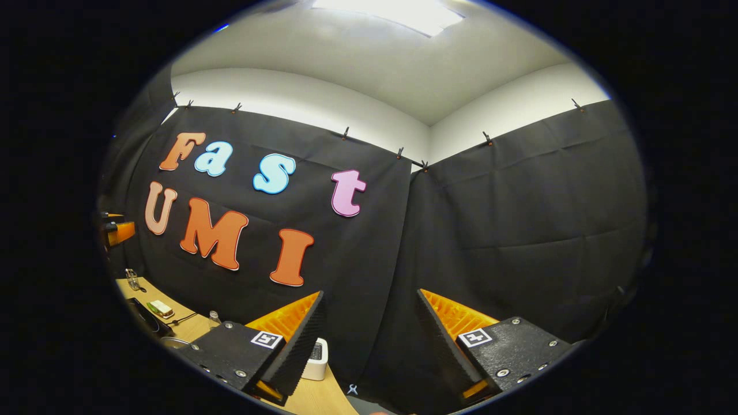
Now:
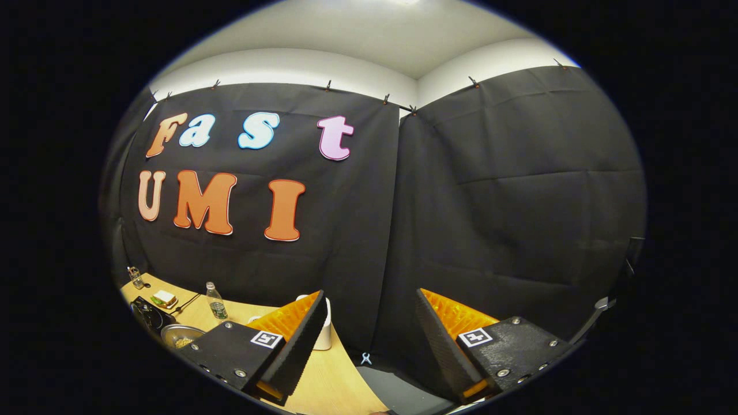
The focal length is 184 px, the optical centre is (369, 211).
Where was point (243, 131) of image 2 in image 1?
[259, 172]
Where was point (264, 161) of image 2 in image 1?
[277, 208]
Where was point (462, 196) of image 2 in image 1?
[462, 261]
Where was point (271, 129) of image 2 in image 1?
[286, 176]
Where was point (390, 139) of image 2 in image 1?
[399, 197]
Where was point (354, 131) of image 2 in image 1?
[366, 188]
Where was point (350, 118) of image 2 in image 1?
[363, 173]
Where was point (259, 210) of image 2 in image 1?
[267, 254]
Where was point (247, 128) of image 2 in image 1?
[263, 169]
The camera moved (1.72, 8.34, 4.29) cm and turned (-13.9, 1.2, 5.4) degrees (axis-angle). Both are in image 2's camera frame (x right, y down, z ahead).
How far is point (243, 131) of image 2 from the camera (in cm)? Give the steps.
Same point in image 1: (259, 172)
Lens distortion: too large to triangulate
Depth by eye ≈ 58.7 cm
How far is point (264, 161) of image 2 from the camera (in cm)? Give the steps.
Same point in image 1: (277, 208)
Lens distortion: too large to triangulate
Depth by eye ≈ 63.4 cm
